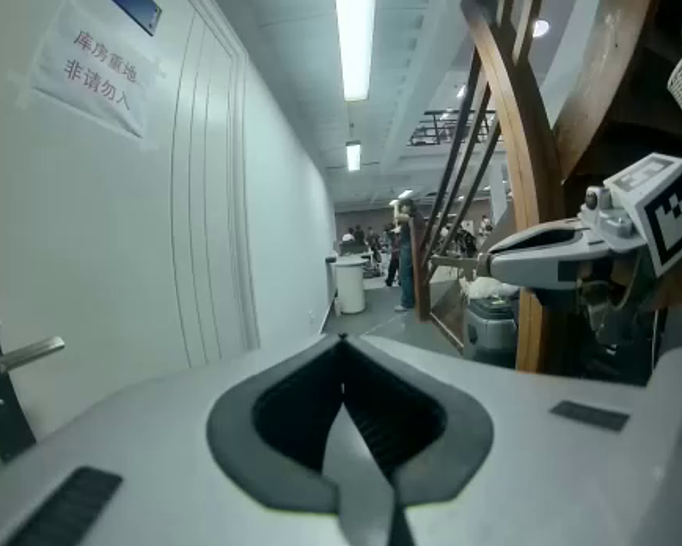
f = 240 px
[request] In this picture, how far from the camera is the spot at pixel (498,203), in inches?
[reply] 135.4 inches
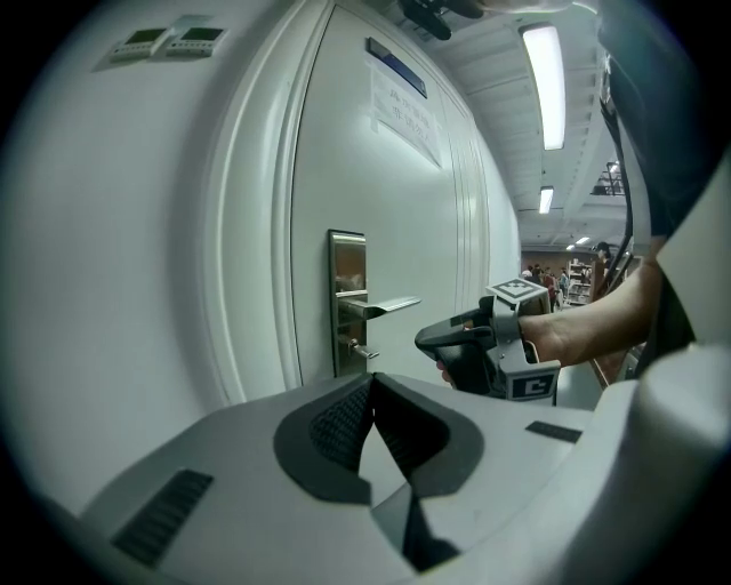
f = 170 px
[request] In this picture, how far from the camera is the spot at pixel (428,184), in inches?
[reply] 17.3 inches
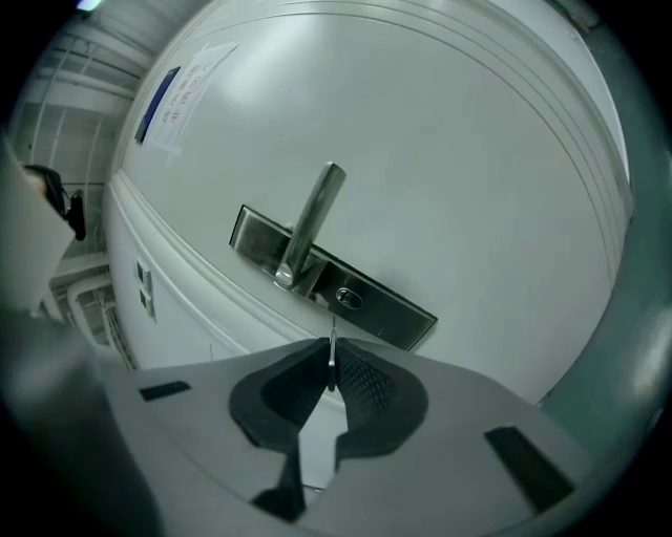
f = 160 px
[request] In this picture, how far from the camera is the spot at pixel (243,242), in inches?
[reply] 8.4 inches
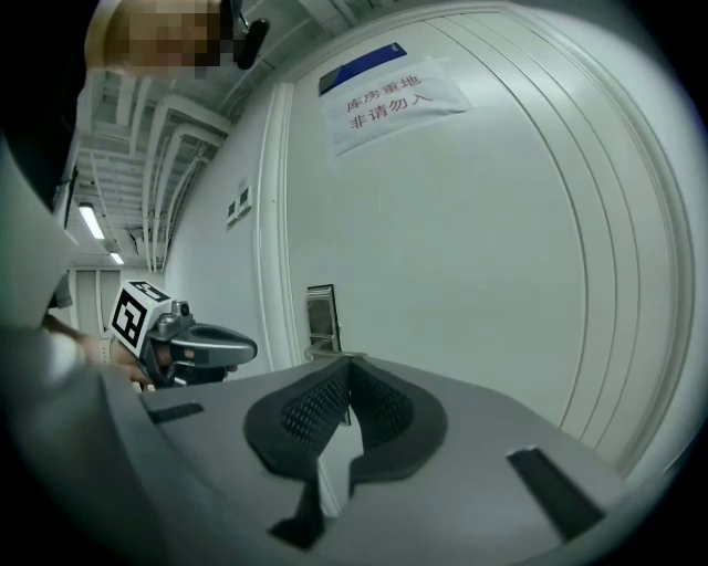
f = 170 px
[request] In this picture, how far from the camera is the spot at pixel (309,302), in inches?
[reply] 14.3 inches
